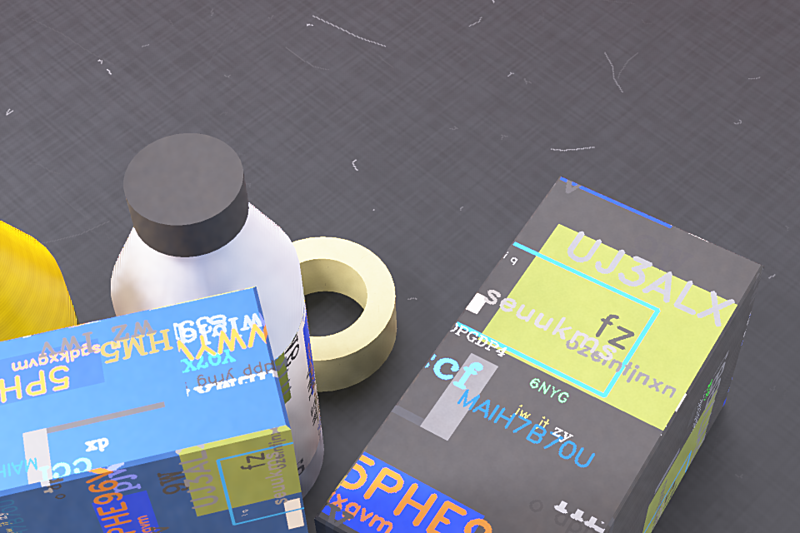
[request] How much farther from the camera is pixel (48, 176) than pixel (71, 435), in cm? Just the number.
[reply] 26.2
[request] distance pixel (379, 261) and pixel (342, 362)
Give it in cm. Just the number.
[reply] 4.0
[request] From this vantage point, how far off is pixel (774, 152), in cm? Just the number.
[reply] 55.4
